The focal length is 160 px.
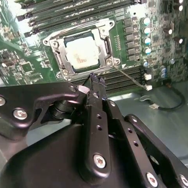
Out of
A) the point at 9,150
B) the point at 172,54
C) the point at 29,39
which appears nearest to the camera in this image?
the point at 9,150

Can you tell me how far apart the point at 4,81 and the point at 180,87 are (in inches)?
11.36

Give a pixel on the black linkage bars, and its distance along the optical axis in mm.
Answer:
[96,121], 87 mm

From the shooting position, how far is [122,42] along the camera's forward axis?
0.224m

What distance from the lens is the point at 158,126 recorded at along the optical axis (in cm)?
21.2

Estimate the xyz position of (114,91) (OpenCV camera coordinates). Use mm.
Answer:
(36, -4, 270)

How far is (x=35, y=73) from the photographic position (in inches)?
9.64

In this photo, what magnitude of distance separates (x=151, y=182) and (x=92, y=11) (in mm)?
197

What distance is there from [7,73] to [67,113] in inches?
7.30

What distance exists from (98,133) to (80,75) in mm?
178

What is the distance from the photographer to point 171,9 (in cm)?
20.2

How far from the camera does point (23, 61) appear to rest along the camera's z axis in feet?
0.764

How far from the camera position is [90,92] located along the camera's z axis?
12.3cm

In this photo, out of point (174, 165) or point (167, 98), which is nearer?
point (174, 165)

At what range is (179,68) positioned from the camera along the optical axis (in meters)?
0.254

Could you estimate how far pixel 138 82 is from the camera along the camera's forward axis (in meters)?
0.260

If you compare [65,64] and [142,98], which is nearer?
[65,64]

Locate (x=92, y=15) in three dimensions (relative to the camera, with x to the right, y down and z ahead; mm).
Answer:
(-2, -101, 201)
